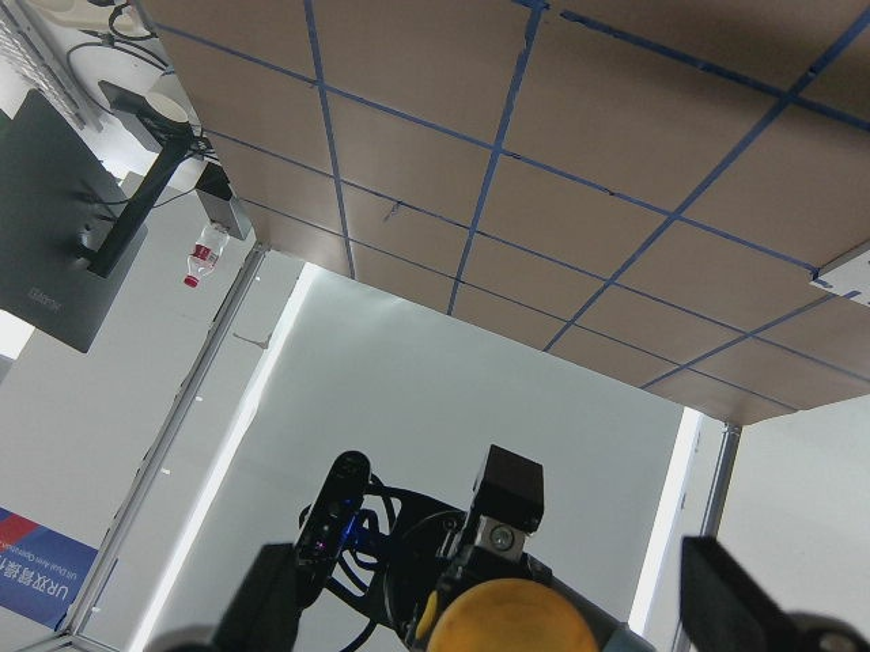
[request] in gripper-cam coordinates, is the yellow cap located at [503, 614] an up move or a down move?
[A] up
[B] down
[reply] B
